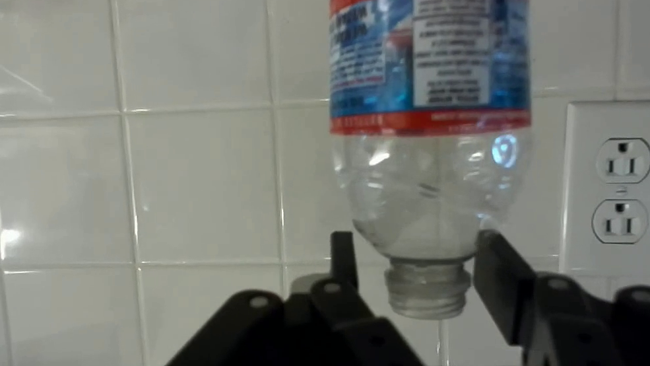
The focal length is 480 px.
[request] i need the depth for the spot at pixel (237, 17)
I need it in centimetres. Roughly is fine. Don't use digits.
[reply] Thirty-two centimetres.
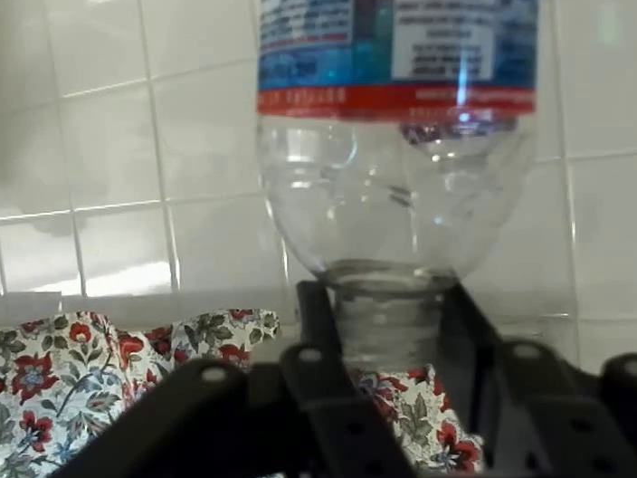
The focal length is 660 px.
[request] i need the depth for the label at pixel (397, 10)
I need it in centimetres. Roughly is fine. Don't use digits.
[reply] Thirteen centimetres.
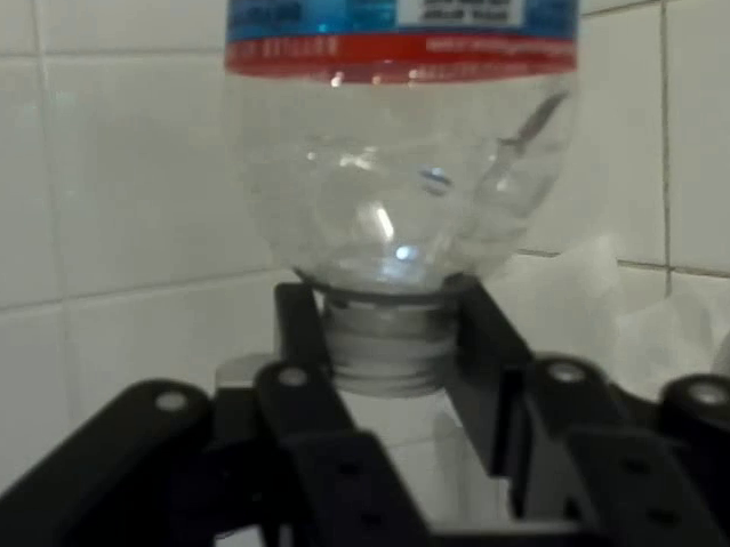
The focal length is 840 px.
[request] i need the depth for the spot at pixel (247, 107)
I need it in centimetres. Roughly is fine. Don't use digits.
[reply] Fifteen centimetres.
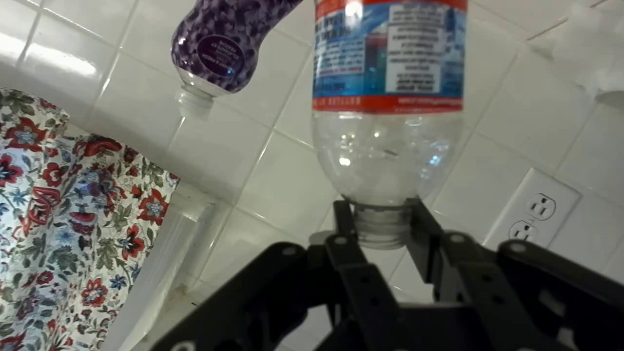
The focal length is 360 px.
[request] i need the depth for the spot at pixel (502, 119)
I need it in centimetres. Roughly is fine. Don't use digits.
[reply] Forty-two centimetres.
